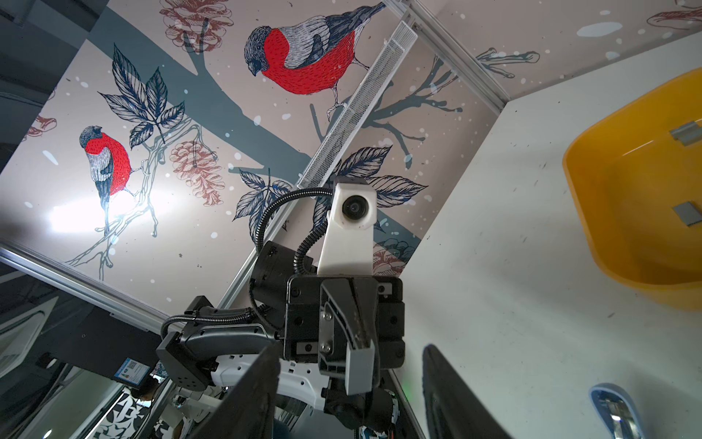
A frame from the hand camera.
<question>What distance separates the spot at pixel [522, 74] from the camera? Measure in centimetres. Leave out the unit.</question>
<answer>64.3</answer>
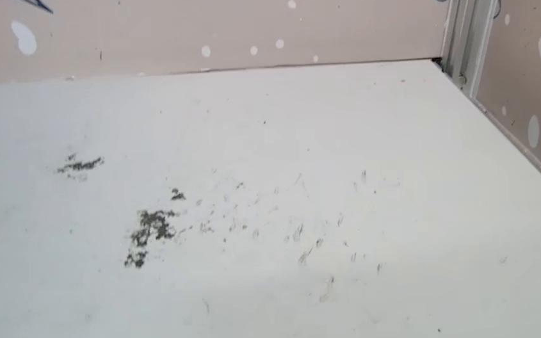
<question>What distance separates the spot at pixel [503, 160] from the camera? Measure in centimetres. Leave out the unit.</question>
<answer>31.6</answer>
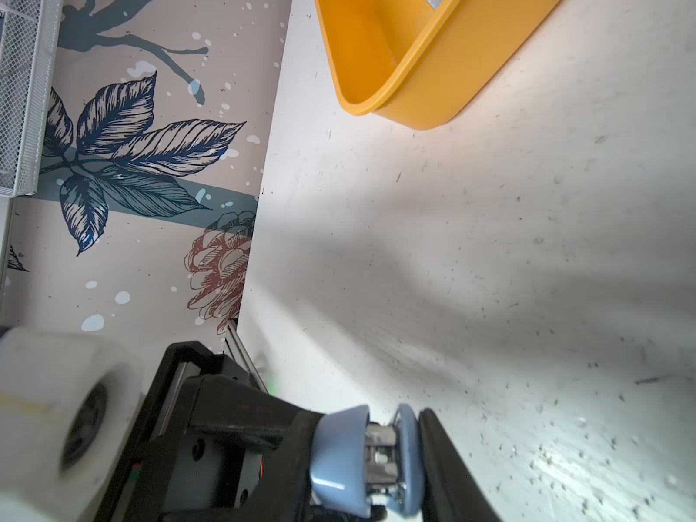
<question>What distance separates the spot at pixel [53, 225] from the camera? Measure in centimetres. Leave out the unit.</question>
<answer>52.6</answer>
